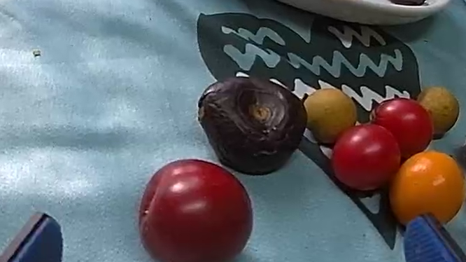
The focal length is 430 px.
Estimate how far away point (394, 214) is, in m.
0.180
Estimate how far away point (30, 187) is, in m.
0.149
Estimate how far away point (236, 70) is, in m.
0.228
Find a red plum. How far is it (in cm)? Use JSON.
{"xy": [195, 215], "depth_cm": 12.7}
